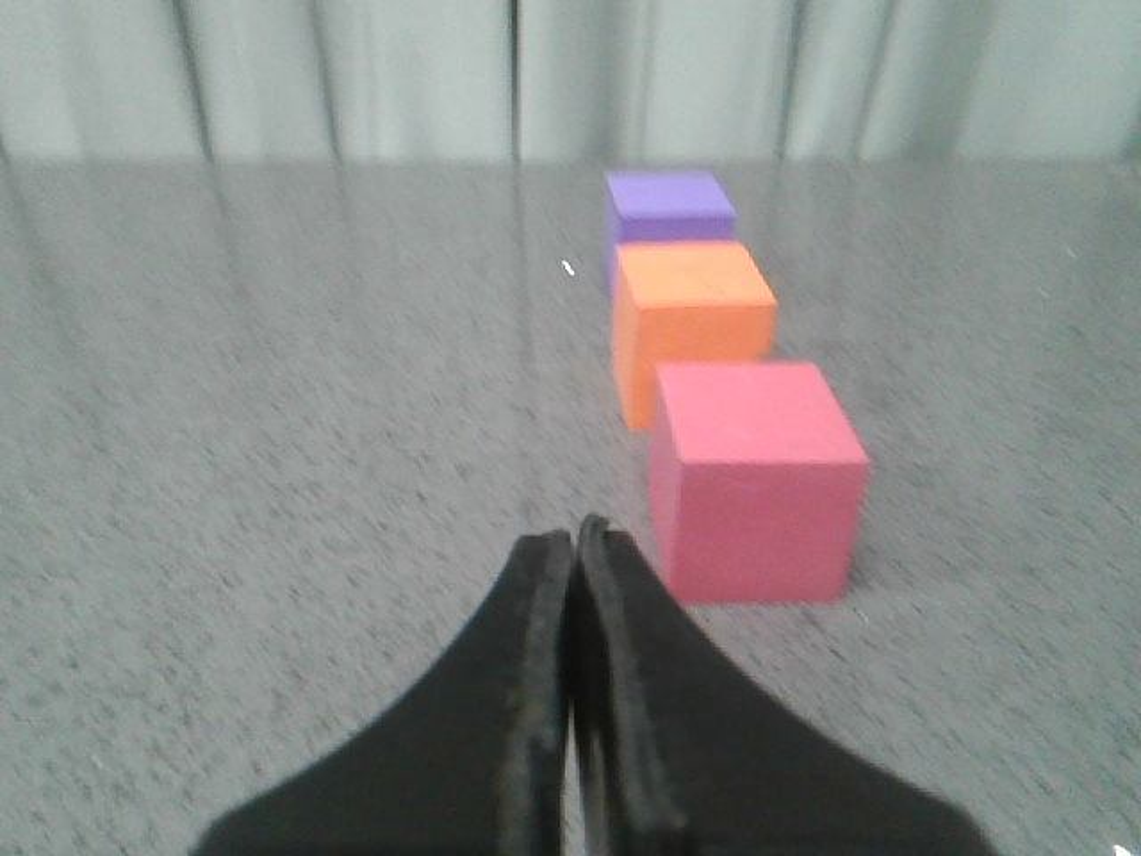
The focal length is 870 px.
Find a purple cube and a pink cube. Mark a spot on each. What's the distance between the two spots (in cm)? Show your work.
Purple cube: at (651, 205), depth ≈ 45.9 cm
Pink cube: at (758, 459), depth ≈ 27.3 cm
Difference across the image ≈ 11.9 cm
Depth difference = 45.9 - 27.3 = 18.6 cm
Total distance = √(difference across the image² + depth difference²) = √(11.9² + 18.6²) = 22.1 cm
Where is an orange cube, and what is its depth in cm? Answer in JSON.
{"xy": [696, 302], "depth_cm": 36.0}
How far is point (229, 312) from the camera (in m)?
0.482
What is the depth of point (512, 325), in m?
0.474
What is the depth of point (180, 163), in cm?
68.6
